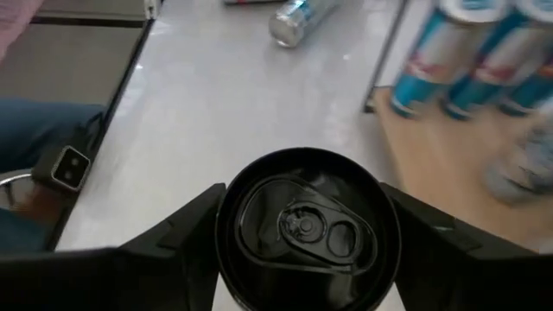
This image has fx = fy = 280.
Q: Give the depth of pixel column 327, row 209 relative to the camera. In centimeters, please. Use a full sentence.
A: The estimated depth of pixel column 327, row 209 from the camera is 8.6 cm.
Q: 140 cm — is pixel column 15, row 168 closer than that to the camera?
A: yes
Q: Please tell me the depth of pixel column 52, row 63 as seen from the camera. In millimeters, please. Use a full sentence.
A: The estimated depth of pixel column 52, row 63 from the camera is 1538 mm.
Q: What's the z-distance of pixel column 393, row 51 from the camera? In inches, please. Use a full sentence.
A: The distance from the camera to pixel column 393, row 51 is 18.1 in.
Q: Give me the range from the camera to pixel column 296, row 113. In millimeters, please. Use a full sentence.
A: Looking through the camera, pixel column 296, row 113 is about 404 mm away.
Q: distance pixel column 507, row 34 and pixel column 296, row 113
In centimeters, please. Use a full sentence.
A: distance from pixel column 507, row 34 to pixel column 296, row 113 is roughly 24.0 cm
